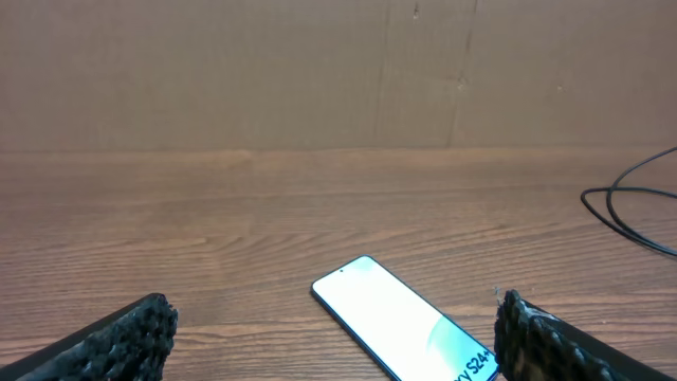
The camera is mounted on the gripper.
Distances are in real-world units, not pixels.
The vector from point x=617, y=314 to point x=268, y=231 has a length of 36.2 centimetres.
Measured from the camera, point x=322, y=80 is 57.4 centimetres away.
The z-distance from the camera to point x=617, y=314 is 31.5 centimetres.
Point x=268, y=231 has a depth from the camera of 41.0 centimetres.
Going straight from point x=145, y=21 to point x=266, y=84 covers 19.2 centimetres.
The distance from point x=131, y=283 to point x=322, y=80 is 40.5 centimetres.
